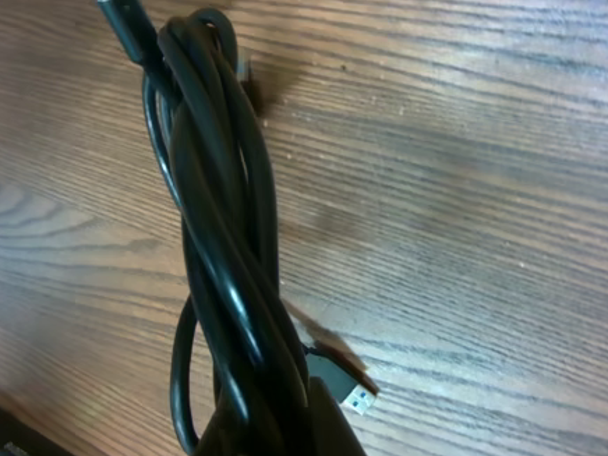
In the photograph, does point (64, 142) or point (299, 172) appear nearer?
point (299, 172)

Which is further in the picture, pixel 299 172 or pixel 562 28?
pixel 299 172

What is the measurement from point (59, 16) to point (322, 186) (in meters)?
0.18

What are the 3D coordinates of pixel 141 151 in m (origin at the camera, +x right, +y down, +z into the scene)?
(-0.091, -0.043, 0.251)

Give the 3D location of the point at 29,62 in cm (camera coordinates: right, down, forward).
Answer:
(-16.8, -10.2, 27.2)

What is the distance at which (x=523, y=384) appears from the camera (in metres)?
0.19

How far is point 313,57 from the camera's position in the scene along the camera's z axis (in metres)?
0.20

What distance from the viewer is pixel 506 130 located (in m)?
0.17

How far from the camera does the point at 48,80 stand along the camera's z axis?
269 mm

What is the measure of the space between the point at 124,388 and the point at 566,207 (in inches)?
11.16

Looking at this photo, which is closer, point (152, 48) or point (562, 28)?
point (152, 48)

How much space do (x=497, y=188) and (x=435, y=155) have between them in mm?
27

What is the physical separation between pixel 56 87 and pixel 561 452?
32.4cm

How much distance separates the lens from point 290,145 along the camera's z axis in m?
0.21

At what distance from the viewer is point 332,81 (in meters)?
0.20

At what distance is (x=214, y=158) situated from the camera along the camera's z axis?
3.40 inches

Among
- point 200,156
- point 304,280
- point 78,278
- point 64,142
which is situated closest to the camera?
point 200,156

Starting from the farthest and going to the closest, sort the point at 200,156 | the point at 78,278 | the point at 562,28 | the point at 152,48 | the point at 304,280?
the point at 78,278, the point at 304,280, the point at 562,28, the point at 152,48, the point at 200,156

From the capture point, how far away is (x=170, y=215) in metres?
0.25

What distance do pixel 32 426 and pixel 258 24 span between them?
36.3 cm

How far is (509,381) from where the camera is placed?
196 mm

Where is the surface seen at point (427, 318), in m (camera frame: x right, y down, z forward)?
(0.056, 0.041, 0.205)

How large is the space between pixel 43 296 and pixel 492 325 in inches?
11.60
